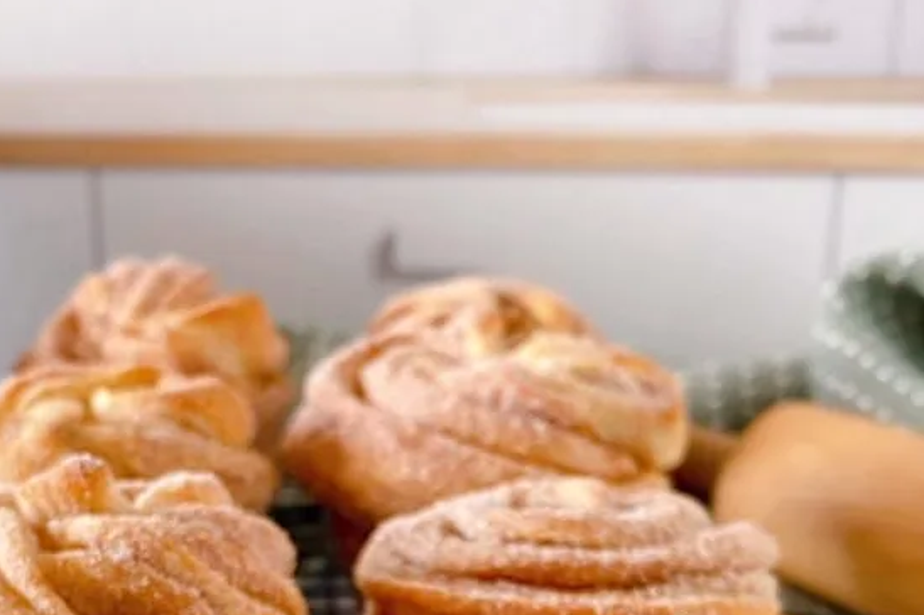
- Can you estimate how far the surface at (x=909, y=14) is from the surface at (x=510, y=206)? (in m) Tell me briefly.
- 0.42 metres or so.
- Find the depth of the white cabinet at (x=504, y=223). (in m) Tell me briefly.
- It's roughly 1.94 metres from the lens.
- Estimate the distance between the camera and the surface at (x=909, y=14). (in m) Tell me briefly.
- About 2.06 metres.
- Compute the norm of the vector from the surface at (x=78, y=32) to the white cabinet at (x=504, y=223). (in m) Tell me briefly.
- About 0.47 metres apart.
- From the camera, how far is the surface at (x=78, y=32)? (in m) Tell me briefly.
- The depth is 2.15 metres.
- What's the distance from my viewpoint to the surface at (x=830, y=5)? (in m) Tell me briefly.
- About 2.08 metres.
- What's the camera's distance to the surface at (x=510, y=206)? (in m) Tell me briefly.
- 1.93 metres, roughly.
